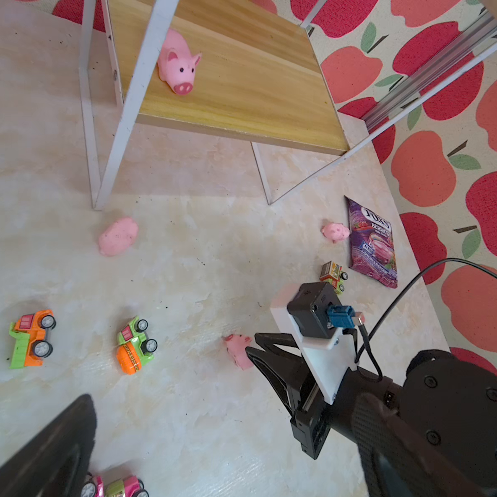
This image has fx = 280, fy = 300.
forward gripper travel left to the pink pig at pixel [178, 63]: 20.7 centimeters
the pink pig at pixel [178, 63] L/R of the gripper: Left
